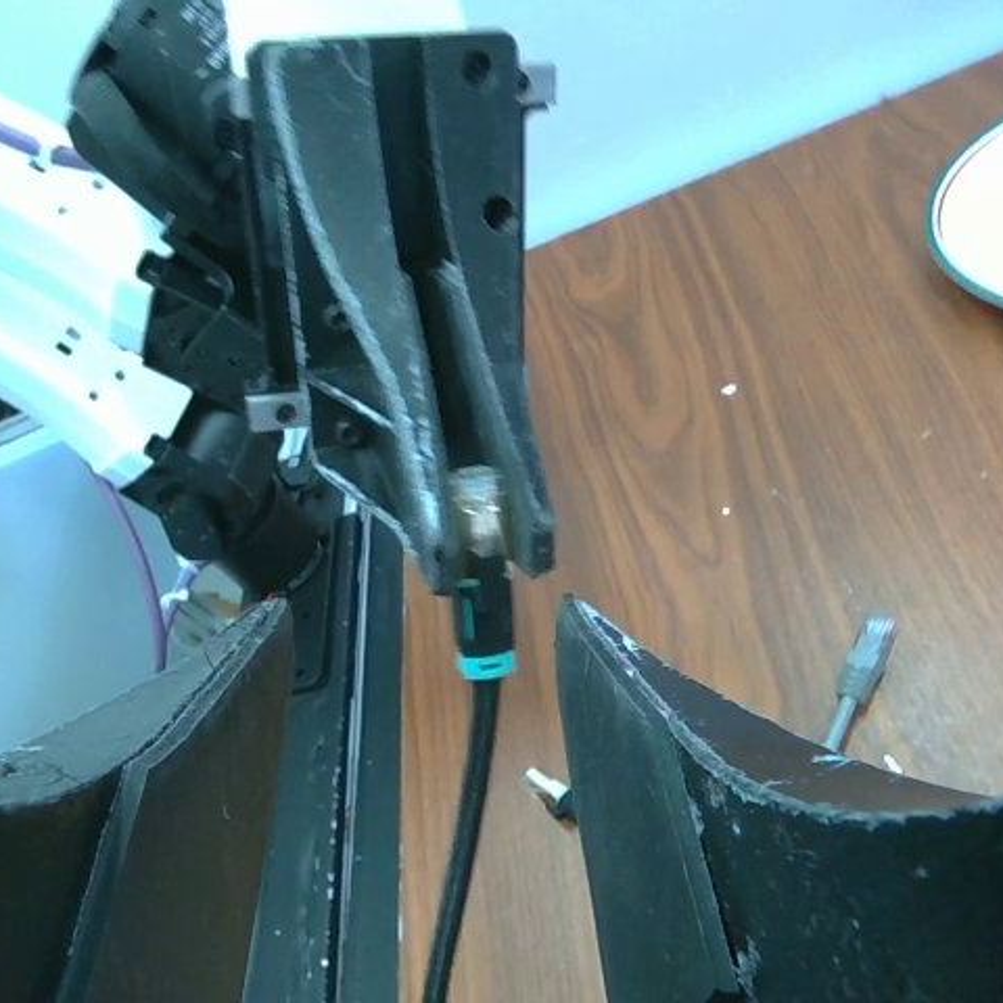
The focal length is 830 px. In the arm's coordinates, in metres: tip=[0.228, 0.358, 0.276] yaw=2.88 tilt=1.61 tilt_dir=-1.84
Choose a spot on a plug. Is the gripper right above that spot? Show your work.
Plug: pixel (477, 508)
Spot straight below the gripper: (471, 672)
Offset right in the image: about 0.012 m
Offset up in the image: about 0.020 m
Image right, in the arm's axes = (cos(yaw), sin(yaw)) = (cos(2.88), sin(2.88)) = (-0.966, 0.259)
Image up, in the arm's axes = (-sin(yaw), cos(yaw)) = (-0.259, -0.966)
Move = offset right * image right + offset up * image up = 0.012 * (-0.966, 0.259) + 0.020 * (-0.259, -0.966) = (-0.017, -0.016) m
New position = tip + move = (0.228, 0.358) + (-0.017, -0.016) = (0.211, 0.342) m
Distance to move = sqrt((-0.017)^2 + (-0.016)^2) = 0.023 m
Lined up (within 0.02 m)? 0.023 >= 0.02, so no
